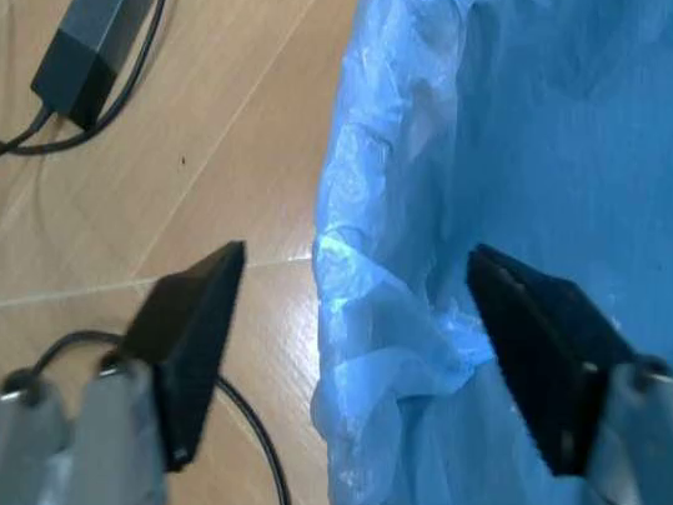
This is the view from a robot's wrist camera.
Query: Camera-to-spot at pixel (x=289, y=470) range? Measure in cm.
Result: 31.7
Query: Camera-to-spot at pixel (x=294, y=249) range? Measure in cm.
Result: 34.5
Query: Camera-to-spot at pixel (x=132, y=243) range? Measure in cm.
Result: 36.5
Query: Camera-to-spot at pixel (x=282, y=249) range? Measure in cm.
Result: 34.6
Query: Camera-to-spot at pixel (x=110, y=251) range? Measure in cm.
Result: 36.6
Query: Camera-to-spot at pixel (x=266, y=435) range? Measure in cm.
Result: 32.3
